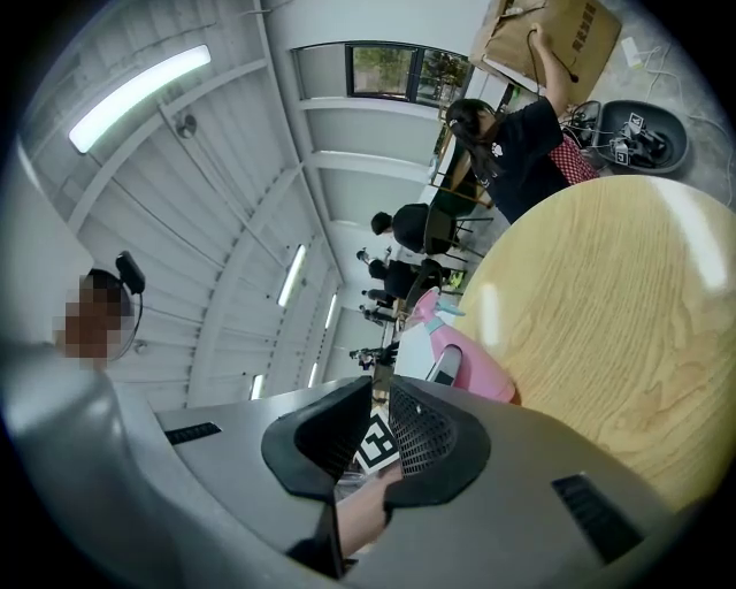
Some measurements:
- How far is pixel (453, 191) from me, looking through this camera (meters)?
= 1.44
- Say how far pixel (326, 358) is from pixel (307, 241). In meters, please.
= 2.69
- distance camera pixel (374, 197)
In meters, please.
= 2.99
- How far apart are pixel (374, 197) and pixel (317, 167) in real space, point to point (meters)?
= 1.13
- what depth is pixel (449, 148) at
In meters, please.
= 1.36
